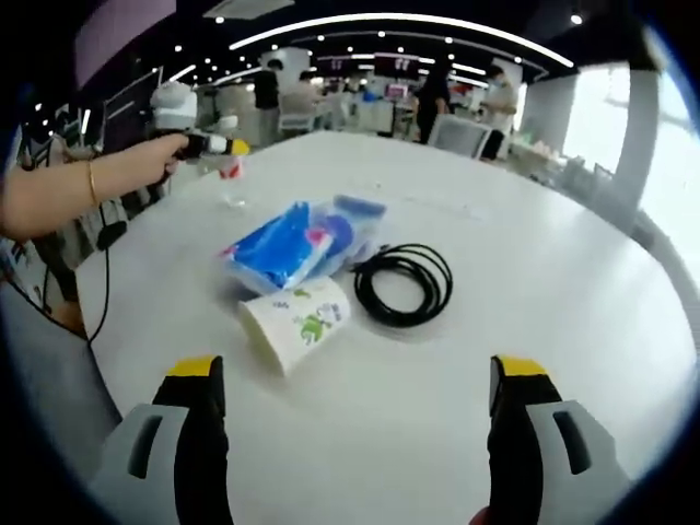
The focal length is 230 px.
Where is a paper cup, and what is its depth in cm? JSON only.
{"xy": [288, 323], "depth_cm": 15.6}
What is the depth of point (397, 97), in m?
2.515
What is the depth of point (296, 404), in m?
0.159
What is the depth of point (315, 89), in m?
2.189
